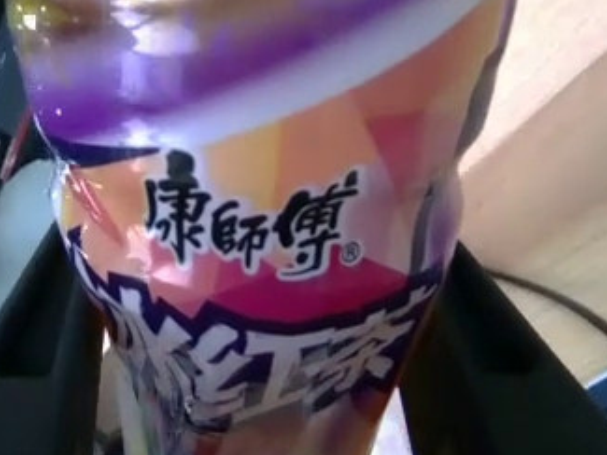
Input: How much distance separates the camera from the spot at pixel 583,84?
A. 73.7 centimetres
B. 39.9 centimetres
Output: B. 39.9 centimetres
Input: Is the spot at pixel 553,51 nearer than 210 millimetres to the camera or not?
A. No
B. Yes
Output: A. No
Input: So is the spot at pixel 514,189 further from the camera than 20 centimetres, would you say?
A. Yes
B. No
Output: A. Yes
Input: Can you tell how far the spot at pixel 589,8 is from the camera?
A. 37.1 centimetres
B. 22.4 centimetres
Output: A. 37.1 centimetres
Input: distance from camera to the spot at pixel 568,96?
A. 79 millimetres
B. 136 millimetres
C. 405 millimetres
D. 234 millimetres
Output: C. 405 millimetres
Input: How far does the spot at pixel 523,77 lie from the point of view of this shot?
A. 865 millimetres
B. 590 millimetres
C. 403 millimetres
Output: C. 403 millimetres
